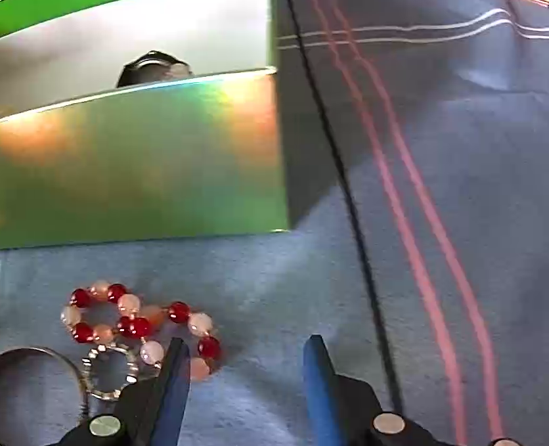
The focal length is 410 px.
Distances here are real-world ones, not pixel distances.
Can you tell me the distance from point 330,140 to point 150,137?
9.7 centimetres

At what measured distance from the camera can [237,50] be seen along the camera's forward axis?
25.1cm

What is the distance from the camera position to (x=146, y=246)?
162 millimetres

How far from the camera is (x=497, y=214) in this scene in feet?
0.515

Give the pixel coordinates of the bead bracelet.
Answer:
[140,322]

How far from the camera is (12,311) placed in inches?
5.79

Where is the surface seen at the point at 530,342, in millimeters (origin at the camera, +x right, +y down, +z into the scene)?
(94, 41, 121)

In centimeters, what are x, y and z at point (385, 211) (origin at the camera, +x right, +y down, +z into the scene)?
(4.6, -0.5, 16.3)

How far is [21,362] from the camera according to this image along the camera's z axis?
0.132 meters

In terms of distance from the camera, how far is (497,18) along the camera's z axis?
0.801 feet

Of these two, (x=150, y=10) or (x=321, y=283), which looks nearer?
(x=321, y=283)

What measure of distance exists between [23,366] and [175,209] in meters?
0.089

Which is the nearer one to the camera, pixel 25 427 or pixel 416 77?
pixel 25 427

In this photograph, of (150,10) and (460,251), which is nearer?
(460,251)

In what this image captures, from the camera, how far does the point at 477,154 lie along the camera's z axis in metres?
0.179

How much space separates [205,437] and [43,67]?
0.309 metres

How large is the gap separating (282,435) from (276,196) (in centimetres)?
8.0

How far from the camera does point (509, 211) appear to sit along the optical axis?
15.8 centimetres
